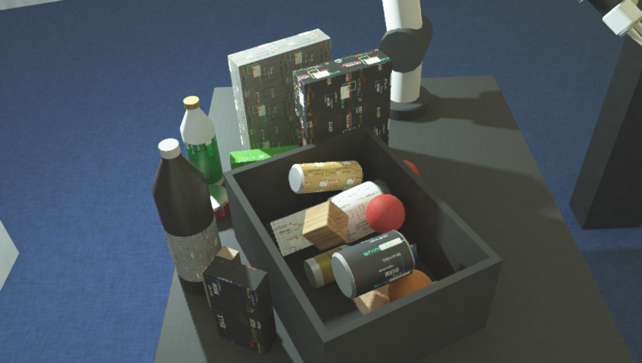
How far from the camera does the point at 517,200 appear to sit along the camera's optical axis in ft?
3.900

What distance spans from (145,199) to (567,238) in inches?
68.67

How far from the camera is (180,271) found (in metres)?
1.001

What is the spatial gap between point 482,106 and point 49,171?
194.6 cm

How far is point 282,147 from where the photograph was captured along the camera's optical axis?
3.977ft

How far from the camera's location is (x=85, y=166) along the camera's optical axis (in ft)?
8.346

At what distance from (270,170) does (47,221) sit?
5.231 feet

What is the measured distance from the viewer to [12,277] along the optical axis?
2070 millimetres

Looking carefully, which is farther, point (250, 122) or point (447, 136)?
point (447, 136)

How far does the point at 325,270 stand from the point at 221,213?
0.931 feet

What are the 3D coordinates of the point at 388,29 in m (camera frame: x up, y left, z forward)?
(0.353, -0.157, 1.317)

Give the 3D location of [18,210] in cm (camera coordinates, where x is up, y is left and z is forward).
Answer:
(-12.0, 124.3, 234.2)

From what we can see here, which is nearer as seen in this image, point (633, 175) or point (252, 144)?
point (252, 144)

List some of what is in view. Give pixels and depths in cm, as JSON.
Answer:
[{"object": "can", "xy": [372, 264], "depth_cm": 84.2}, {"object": "box", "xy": [241, 304], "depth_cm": 86.2}, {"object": "bottle", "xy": [185, 215], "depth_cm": 90.2}, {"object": "block", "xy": [325, 225], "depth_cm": 90.9}]

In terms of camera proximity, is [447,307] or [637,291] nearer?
[447,307]

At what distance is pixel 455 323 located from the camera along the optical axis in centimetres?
90.0

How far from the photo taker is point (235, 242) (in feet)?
3.705

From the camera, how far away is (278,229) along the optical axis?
3.371ft
